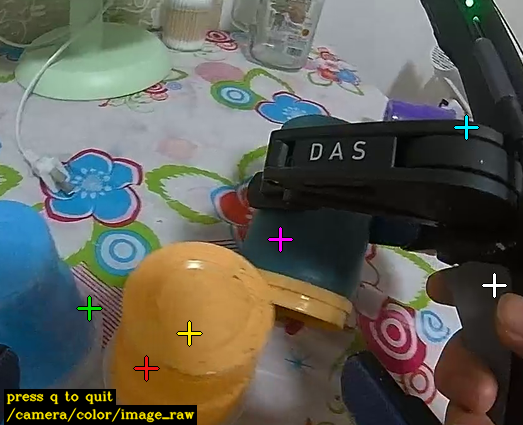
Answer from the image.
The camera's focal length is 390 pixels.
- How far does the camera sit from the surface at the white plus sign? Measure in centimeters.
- 10.9cm
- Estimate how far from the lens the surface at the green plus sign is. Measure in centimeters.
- 19.5cm
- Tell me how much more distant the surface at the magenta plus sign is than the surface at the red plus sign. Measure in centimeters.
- 6.8cm
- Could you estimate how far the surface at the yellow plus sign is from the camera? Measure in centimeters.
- 12.0cm
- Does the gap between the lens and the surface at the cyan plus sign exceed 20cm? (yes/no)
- no
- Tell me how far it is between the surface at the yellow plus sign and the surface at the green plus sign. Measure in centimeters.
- 10.4cm
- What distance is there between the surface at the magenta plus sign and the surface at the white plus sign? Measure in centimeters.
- 10.4cm
